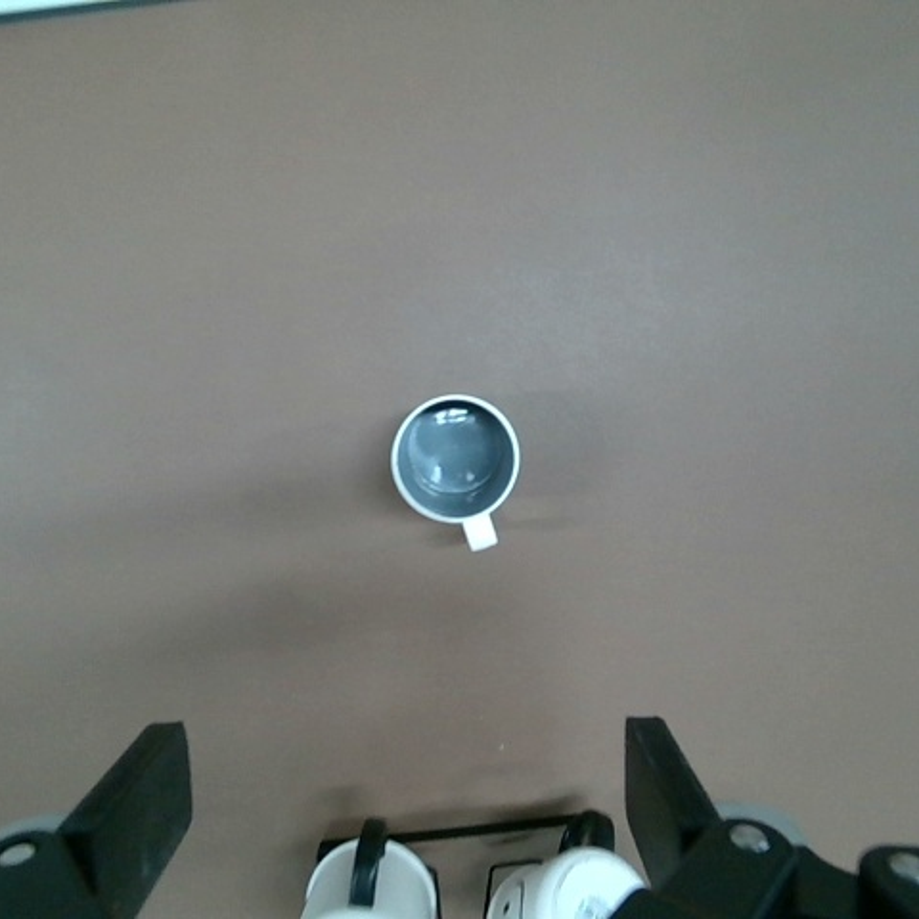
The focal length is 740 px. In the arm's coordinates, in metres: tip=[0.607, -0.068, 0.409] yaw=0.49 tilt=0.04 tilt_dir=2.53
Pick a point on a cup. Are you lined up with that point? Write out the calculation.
Cup: pixel (458, 445)
Spot straight below the gripper: (446, 510)
Gap right in the picture: about 0.008 m
Gap up in the picture: about 0.041 m
Picture right, in the arm's axes = (cos(yaw), sin(yaw)) = (cos(0.49), sin(0.49)) = (0.882, 0.471)
Picture up, in the arm's axes = (-sin(yaw), cos(yaw)) = (-0.471, 0.882)
Move = gap right * picture right + gap up * picture up = 0.008 * (0.882, 0.471) + 0.041 * (-0.471, 0.882) = (-0.012, 0.040) m
Target = tip + move = (0.607, -0.068) + (-0.012, 0.040) = (0.595, -0.028) m
Length of the move = sqrt((-0.012)^2 + 0.040^2) = 0.042 m
Lined up (within 0.02 m)? 0.042 >= 0.02, so no
